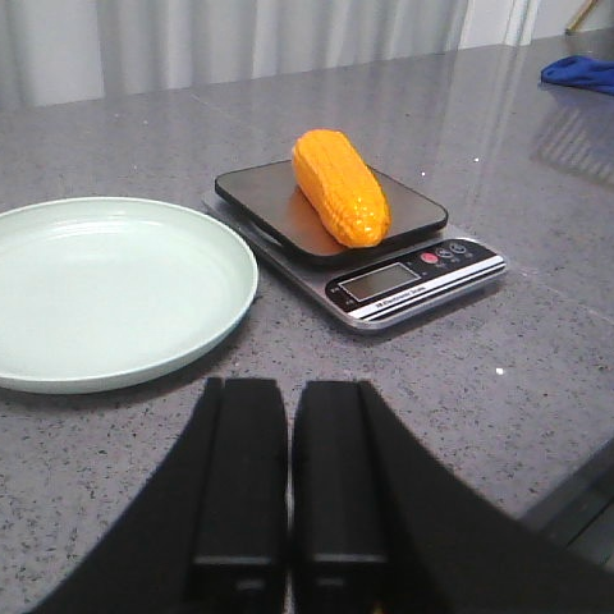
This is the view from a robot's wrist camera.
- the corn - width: 4.6 centimeters
